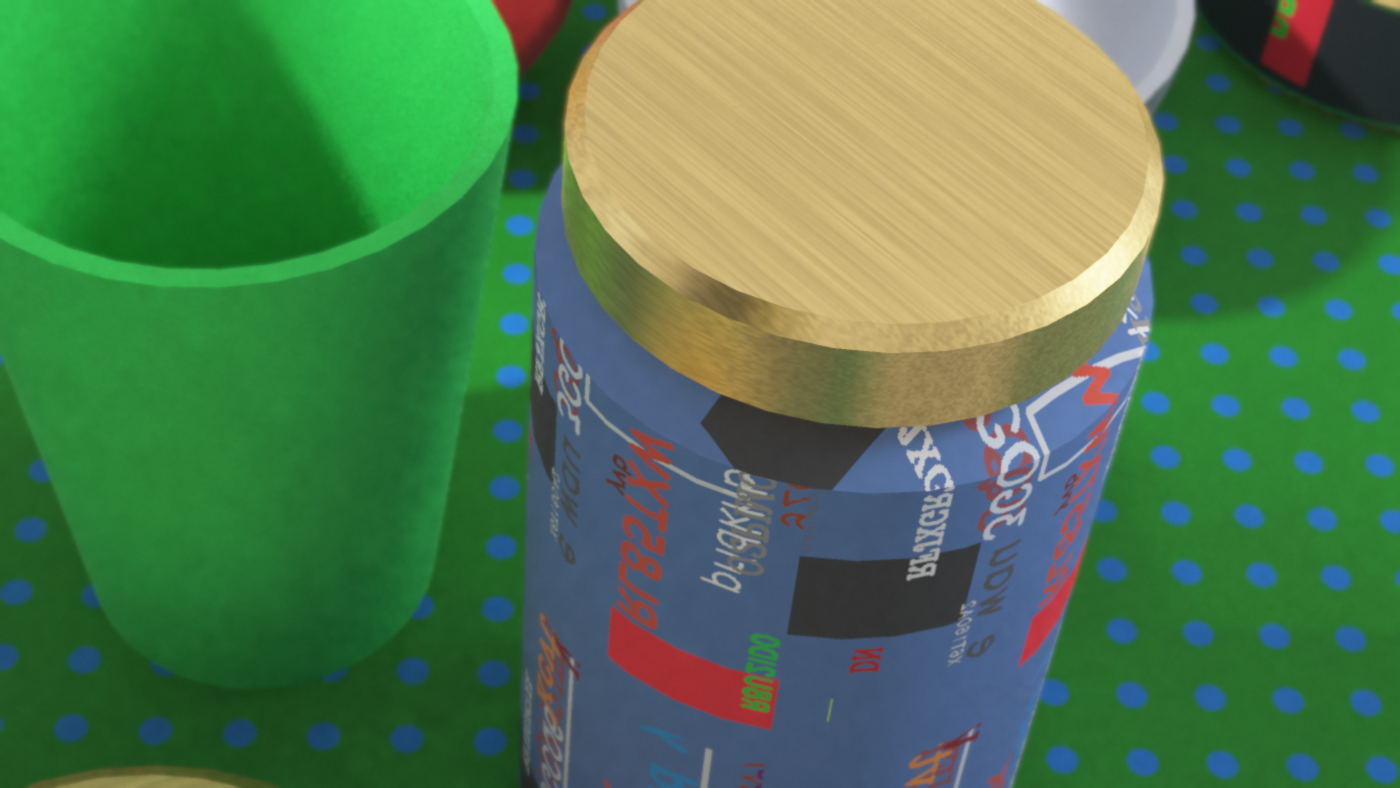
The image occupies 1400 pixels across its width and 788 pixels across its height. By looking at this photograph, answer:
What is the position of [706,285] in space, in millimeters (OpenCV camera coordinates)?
(1, -11, 236)

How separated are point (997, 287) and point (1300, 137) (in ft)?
0.792

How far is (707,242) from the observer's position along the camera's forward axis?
239 millimetres

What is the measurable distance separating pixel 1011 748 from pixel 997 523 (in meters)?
0.060

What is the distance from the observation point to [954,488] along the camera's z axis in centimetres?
24.7

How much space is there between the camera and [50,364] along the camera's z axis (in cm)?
30.0

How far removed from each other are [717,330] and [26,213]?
5.33 inches

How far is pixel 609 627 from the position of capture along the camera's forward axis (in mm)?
278

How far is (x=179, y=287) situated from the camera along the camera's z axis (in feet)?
0.915

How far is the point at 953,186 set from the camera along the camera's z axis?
247mm

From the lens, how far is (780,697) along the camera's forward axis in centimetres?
27.2

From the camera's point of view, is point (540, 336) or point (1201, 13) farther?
point (1201, 13)

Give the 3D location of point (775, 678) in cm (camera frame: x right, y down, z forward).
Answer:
(0.8, 3.2, 26.9)

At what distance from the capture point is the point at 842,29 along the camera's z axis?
26.3cm

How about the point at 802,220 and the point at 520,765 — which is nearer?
the point at 802,220

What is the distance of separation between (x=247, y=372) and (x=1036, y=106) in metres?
0.102

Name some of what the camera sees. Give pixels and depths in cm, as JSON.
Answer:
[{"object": "jar", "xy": [823, 388], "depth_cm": 23.8}]

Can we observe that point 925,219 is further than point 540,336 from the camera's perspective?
No
